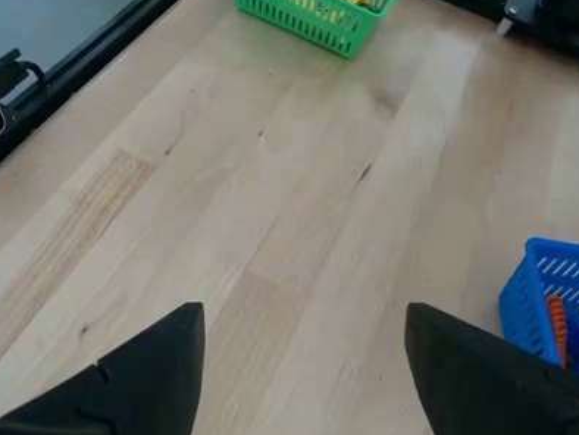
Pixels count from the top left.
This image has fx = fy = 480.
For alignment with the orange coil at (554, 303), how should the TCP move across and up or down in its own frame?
Move 16.1 centimetres right and 7.8 centimetres down.
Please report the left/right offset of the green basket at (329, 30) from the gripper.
Looks like 4.5 centimetres right.
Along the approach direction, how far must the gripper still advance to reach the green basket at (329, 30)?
Close to 37.4 centimetres.
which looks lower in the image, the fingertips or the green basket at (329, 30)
In the image, the fingertips appear lower than the green basket at (329, 30).
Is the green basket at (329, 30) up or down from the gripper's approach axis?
Move the gripper up.
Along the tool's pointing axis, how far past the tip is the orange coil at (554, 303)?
The orange coil at (554, 303): 15.7 centimetres.
